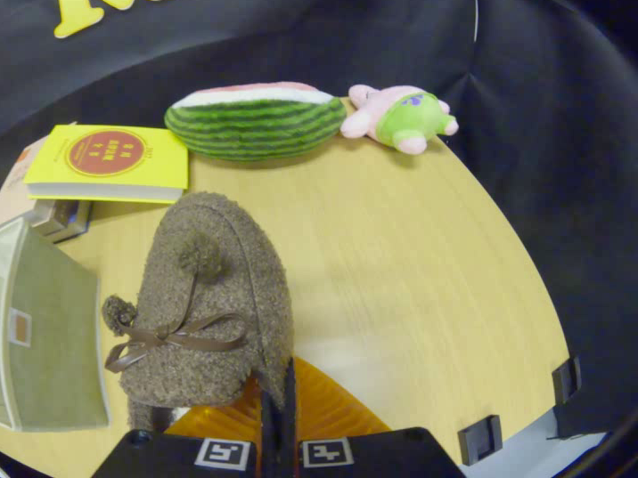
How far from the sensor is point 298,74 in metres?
0.583

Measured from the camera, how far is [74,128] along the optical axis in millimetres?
334

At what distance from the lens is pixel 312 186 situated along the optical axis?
17.20 inches

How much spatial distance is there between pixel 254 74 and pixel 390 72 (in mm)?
358

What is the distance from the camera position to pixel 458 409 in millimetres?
244

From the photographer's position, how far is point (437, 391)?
25.9cm

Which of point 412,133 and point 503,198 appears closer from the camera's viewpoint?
point 412,133

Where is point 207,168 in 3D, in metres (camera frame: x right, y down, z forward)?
(-0.188, -0.141, 0.452)

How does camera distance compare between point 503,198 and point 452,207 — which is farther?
point 503,198

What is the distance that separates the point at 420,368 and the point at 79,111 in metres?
0.843

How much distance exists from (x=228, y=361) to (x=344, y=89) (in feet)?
2.486

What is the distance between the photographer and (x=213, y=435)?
0.067 metres

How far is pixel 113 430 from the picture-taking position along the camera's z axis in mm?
206

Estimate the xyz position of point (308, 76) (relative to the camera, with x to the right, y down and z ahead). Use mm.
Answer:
(-7, -457, 594)

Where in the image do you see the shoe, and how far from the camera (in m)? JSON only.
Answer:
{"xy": [209, 305], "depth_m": 0.104}

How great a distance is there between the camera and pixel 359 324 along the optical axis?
307mm

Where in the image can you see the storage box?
(22, 332)

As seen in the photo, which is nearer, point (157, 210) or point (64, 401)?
point (64, 401)

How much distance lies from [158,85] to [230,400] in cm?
67.9
